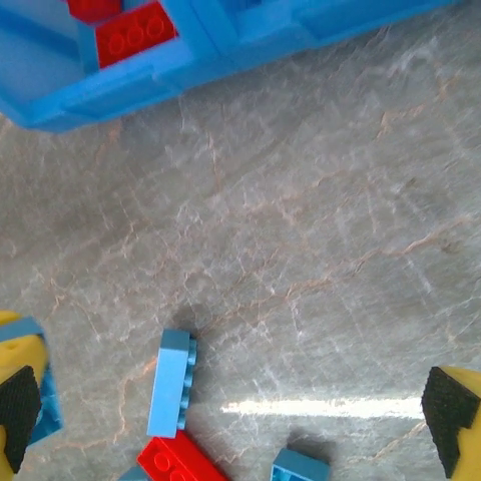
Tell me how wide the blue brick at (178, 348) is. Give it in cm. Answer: about 2 cm
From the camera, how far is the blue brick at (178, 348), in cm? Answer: about 25 cm
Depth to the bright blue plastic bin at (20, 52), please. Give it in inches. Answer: about 10 in
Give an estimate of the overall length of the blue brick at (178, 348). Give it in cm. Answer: about 7 cm
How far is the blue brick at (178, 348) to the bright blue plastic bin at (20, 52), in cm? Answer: about 22 cm
